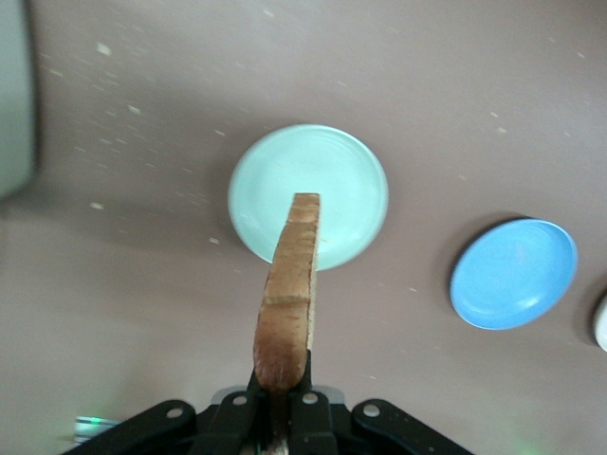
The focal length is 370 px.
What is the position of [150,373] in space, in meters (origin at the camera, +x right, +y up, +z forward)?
(-0.256, -0.233, 0.598)

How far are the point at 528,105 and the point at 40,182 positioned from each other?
619 mm

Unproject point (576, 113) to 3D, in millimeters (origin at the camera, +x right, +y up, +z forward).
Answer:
(355, 156, 479)

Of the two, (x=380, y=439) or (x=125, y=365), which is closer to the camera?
(x=380, y=439)

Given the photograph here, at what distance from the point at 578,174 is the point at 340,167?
1.141ft

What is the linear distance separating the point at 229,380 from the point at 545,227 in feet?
1.831

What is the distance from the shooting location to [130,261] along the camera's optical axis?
1.653ft

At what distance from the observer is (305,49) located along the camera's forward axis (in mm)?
414

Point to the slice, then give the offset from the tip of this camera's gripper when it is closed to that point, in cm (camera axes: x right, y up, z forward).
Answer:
[289, 294], offset (0.4, 3.9, -2.9)

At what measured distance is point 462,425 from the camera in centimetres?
74.7

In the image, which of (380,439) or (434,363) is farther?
(434,363)

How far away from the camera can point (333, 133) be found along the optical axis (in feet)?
1.458

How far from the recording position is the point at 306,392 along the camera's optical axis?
0.122 metres

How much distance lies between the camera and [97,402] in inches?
24.16

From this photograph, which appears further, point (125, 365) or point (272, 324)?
point (125, 365)

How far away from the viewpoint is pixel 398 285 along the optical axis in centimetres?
57.3

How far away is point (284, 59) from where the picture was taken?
0.415 m

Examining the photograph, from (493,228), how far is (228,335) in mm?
432
